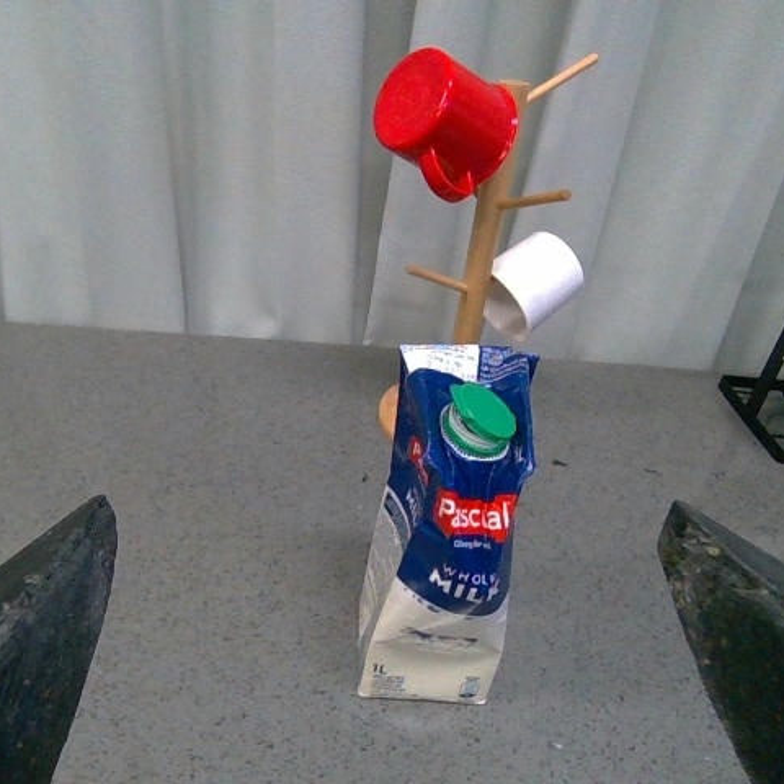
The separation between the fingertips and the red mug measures 354mm.
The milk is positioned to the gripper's right.
